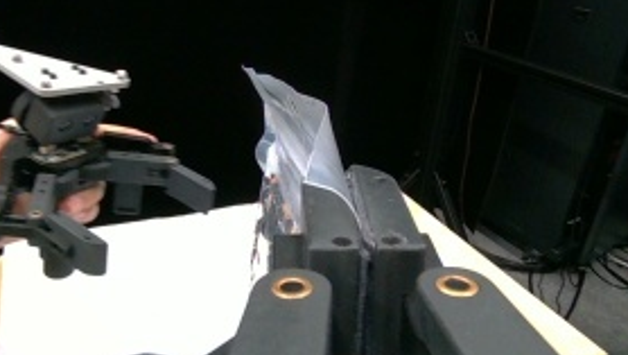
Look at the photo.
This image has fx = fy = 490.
How far apart are the spot at pixel (491, 48) and the spot at pixel (222, 272) in real space, point to point? Tell me briefly. -> Around 1.20 m, point to point.
Give me the range from the camera to the spot at pixel (222, 272). Tell me briefly. -> The depth is 0.55 m.
Is it the case that the spot at pixel (89, 10) is closer to the camera than the spot at pixel (434, 78)? Write 1 for yes and 0 for no. -> 1
Of the spot at pixel (256, 324) and the spot at pixel (229, 107), is the latter farther from the camera? Write 1 for yes and 0 for no. -> 1
Could you work out the distance between the spot at pixel (434, 78) and the spot at pixel (256, 324)? Tell me briefly. -> Approximately 1.57 m.
The spot at pixel (285, 48) is less than 0.98 m from camera, true? Write 1 for yes and 0 for no. -> 0
Measure the straight-line distance from the spot at pixel (89, 10) to the spot at pixel (229, 107). Tell me briefly. -> The distance is about 0.42 m.
